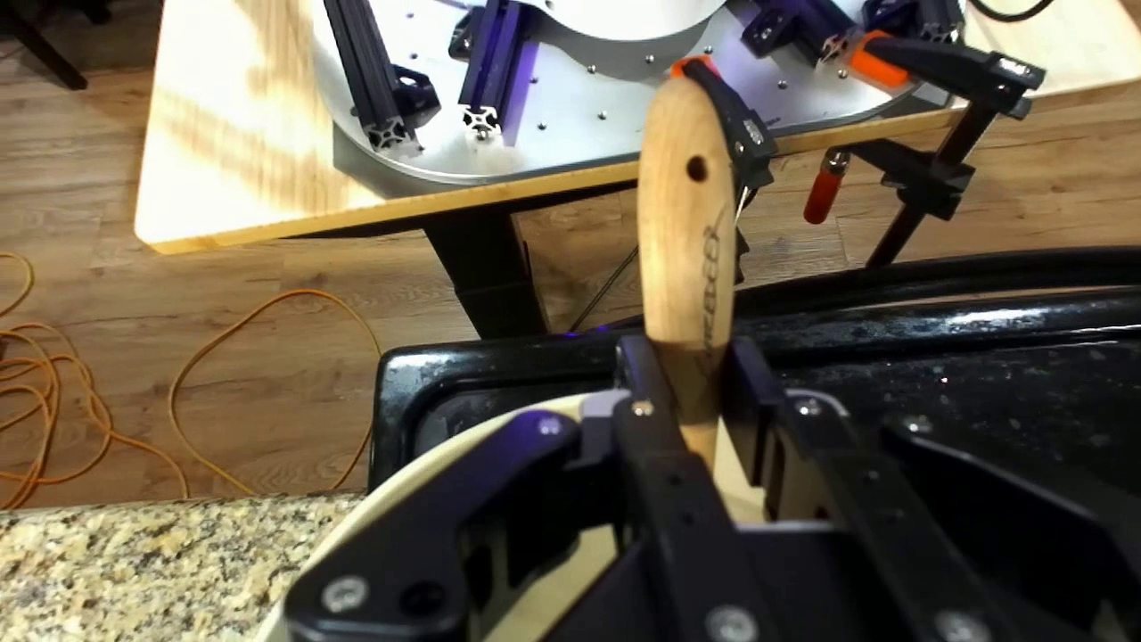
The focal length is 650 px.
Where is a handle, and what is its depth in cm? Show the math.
Position in the image: (687, 203)
Endpoints: (641, 273), (733, 273)
Span in the image = 733 - 641 = 92 px
Actual span ≈ 2.2 cm
Distance = focal length * actual span / span in the image = 650 * 2.2 / 92 = 15.5 cm
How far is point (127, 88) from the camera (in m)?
1.732
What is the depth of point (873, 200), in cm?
141.0
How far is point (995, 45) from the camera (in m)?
0.443
